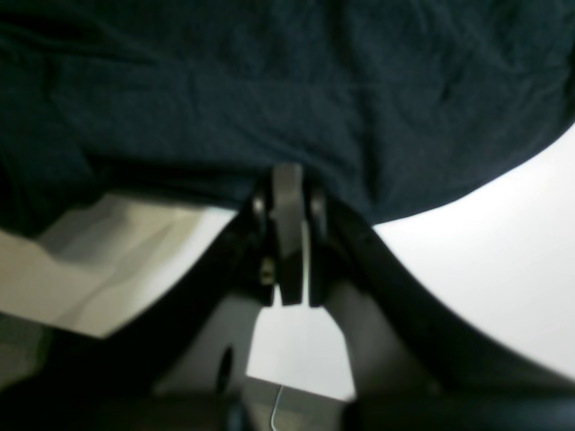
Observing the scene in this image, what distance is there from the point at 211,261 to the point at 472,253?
165 mm

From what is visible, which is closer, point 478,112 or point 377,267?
point 377,267

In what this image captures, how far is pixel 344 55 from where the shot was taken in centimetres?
15.7

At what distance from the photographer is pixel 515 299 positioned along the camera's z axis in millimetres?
194

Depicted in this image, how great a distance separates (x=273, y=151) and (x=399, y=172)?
6.5cm

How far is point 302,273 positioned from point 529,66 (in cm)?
18.6

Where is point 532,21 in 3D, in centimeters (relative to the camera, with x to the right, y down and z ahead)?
(13.7, -10.8, 17.6)

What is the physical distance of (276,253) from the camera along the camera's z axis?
3.74 inches

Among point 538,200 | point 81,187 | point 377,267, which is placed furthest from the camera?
point 538,200

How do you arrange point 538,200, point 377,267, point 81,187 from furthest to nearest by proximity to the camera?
point 538,200
point 81,187
point 377,267

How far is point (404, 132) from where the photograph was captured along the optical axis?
0.541ft

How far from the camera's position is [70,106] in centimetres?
13.3

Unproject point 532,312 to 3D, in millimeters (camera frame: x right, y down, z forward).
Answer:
(153, 61, 198)

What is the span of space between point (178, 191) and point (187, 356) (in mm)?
109

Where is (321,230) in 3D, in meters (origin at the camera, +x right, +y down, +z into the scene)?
(0.009, 0.004, 0.088)

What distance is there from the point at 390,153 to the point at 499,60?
0.085 meters

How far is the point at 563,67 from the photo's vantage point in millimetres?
184

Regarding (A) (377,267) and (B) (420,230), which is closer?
(A) (377,267)

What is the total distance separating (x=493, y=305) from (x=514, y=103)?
11.7 cm

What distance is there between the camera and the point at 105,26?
0.136 meters

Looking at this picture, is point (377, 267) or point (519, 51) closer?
point (377, 267)

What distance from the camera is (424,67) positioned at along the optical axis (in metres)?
0.168

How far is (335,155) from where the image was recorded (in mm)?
160
